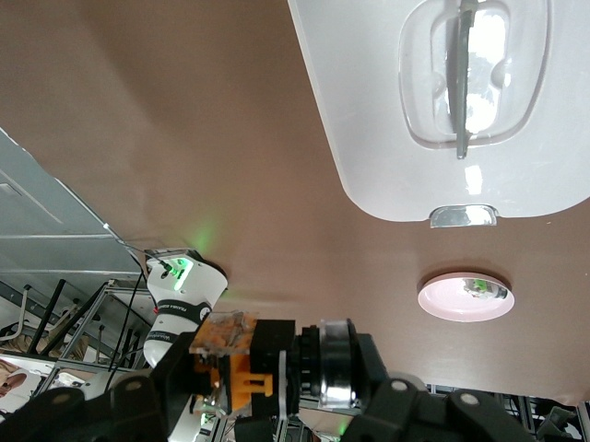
depth to the point at (247, 83) - 47.4cm
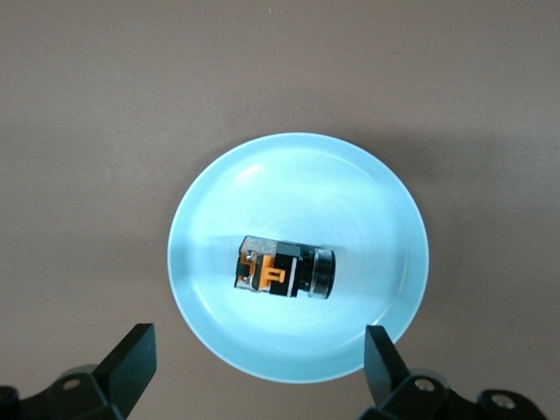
depth to the point at (277, 395) - 29.1cm
